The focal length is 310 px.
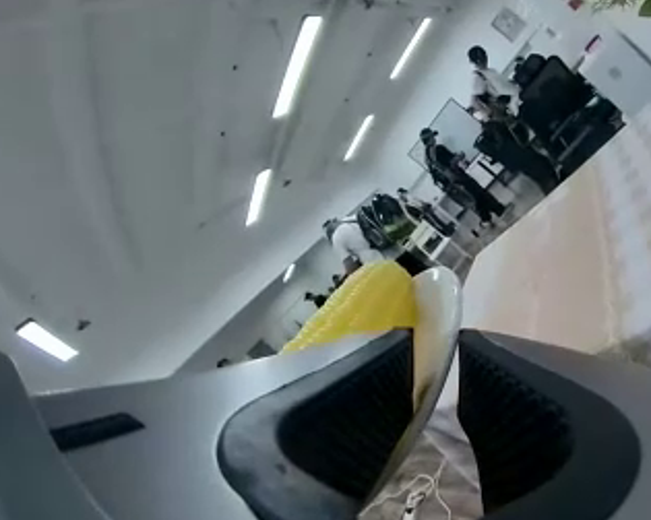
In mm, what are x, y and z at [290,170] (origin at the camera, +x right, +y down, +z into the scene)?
(-552, -1278, 4611)

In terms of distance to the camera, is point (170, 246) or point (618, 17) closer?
point (618, 17)

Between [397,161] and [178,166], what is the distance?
9.073 feet

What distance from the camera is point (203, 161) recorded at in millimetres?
3370

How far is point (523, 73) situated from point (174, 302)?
16.476 feet

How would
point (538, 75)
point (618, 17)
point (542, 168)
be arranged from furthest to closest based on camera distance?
point (538, 75) → point (542, 168) → point (618, 17)

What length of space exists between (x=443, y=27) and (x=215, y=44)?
325.2 centimetres

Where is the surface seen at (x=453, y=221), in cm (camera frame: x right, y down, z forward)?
(160.8, -44.6, 376.5)

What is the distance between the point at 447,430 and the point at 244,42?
298.4cm

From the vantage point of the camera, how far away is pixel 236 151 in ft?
11.826

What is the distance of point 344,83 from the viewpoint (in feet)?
12.310

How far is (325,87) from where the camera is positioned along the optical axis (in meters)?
3.591

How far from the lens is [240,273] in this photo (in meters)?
4.927

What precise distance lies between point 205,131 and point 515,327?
325.8cm

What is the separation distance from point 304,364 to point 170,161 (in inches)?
136.20

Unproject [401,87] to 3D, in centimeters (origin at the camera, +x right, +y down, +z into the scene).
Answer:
(100.9, -253.5, 406.9)

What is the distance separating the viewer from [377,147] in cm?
436.2

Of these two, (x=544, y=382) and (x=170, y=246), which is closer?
(x=544, y=382)

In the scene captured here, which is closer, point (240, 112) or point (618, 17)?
point (618, 17)

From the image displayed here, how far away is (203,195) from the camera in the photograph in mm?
3810

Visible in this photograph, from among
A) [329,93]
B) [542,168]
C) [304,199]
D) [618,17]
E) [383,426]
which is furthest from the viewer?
[304,199]

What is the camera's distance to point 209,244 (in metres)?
4.666

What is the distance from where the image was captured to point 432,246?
3.771 meters
